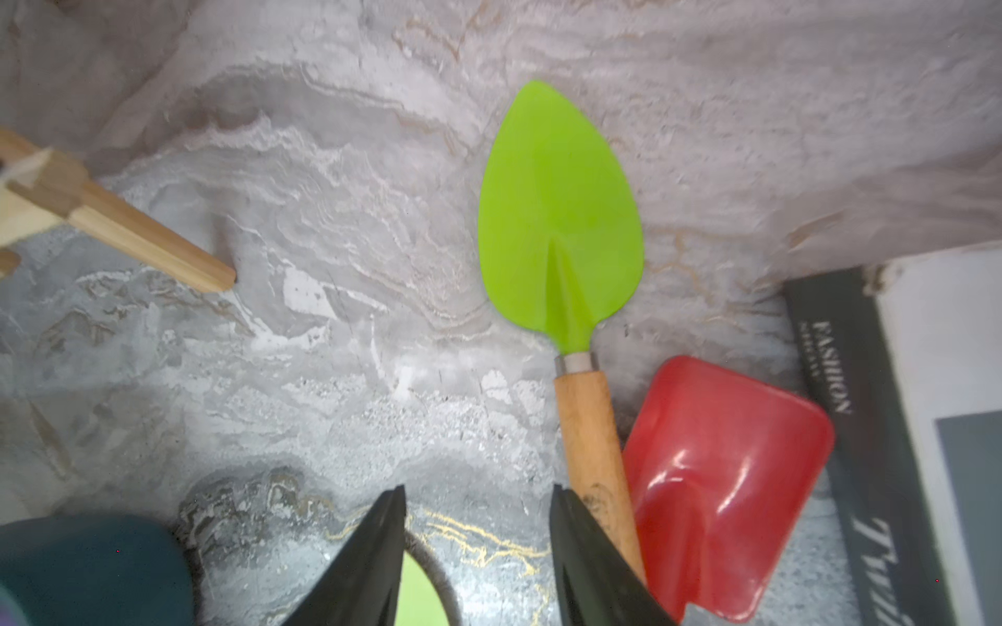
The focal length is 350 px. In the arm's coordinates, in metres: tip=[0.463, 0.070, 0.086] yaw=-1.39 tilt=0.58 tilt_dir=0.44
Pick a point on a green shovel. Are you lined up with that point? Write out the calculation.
Green shovel: pixel (561, 238)
Spot straight below the gripper: (508, 439)
Error right in the image ≈ 0.025 m
Error up in the image ≈ 0.086 m
Image right, in the arm's axes = (cos(yaw), sin(yaw)) = (cos(-1.39), sin(-1.39)) = (0.180, -0.984)
Image up, in the arm's axes = (-sin(yaw), cos(yaw)) = (0.984, 0.180)
Move = error right × image right + error up × image up = 0.025 × (0.180, -0.984) + 0.086 × (0.984, 0.180) = (0.089, -0.009) m
Goal = tip + move = (0.463, 0.070) + (0.089, -0.009) = (0.552, 0.061) m
Length of the move = √(0.089² + (-0.009)²) = 0.089 m
Lined up (within 0.02 m)? 0.089 ≥ 0.02, so no
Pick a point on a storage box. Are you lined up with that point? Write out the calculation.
Storage box: pixel (895, 324)
Spot straight below the gripper: (508, 439)
Error right in the image ≈ 0.124 m
Error up in the image ≈ 0.048 m
Image right, in the arm's axes = (cos(yaw), sin(yaw)) = (cos(-1.39), sin(-1.39)) = (0.180, -0.984)
Image up, in the arm's axes = (-sin(yaw), cos(yaw)) = (0.984, 0.180)
Move = error right × image right + error up × image up = 0.124 × (0.180, -0.984) + 0.048 × (0.984, 0.180) = (0.070, -0.113) m
Goal = tip + move = (0.463, 0.070) + (0.070, -0.113) = (0.533, -0.043) m
Length of the move = √(0.070² + (-0.113)²) = 0.133 m
Lined up (within 0.02 m)? 0.133 ≥ 0.02, so no
